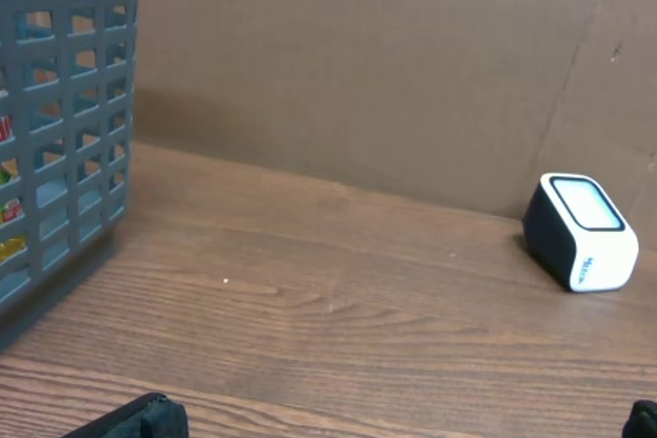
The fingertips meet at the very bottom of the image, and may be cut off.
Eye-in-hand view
Input: How far off is the scanner near column 583, row 231 from the hand's fingertips? Report lengths in inches. Reply in plain English.
Output: The scanner near column 583, row 231 is 17.0 in away.
